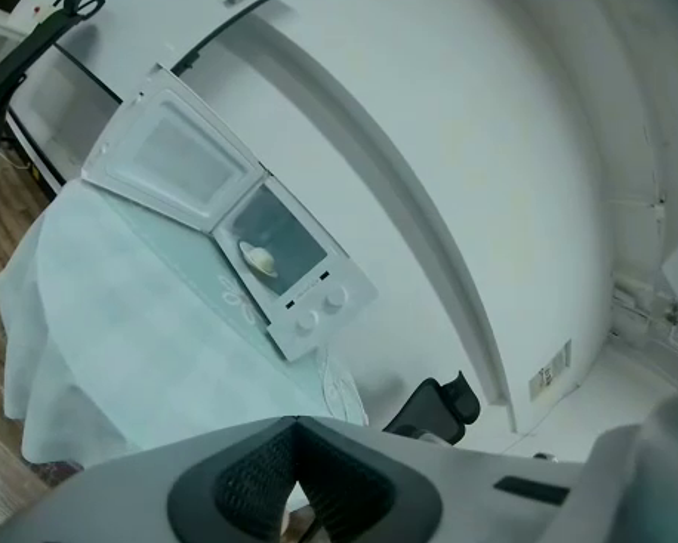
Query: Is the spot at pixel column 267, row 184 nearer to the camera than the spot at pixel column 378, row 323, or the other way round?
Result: I'd say the spot at pixel column 267, row 184.
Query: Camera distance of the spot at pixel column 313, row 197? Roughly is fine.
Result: 105cm from the camera.
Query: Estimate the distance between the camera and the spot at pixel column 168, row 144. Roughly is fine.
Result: It's 34cm away.
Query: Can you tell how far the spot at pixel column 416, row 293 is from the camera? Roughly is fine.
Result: Approximately 127cm.
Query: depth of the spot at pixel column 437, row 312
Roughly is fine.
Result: Roughly 133cm.
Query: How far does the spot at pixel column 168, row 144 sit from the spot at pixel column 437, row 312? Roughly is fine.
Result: Straight line: 145cm.
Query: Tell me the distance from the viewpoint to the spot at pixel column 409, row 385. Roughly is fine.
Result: Depth: 145cm.
